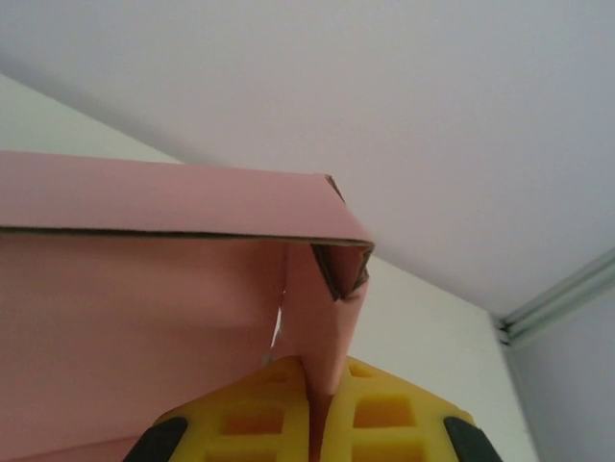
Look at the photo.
### Can you tell me which is farther away, pixel [112, 301] or pixel [99, 28]? Tell me briefly.
Pixel [99, 28], I'd say.

### i need the depth for pixel [376, 290]
Measure in millimeters. Tell me briefly.
520 mm.

### Length of the straight line joining pixel [112, 301] and pixel [376, 290] (millimeters)? Tell me briefly.
About 438 mm.

### camera distance: pixel [233, 109] less than pixel [558, 274]?
yes

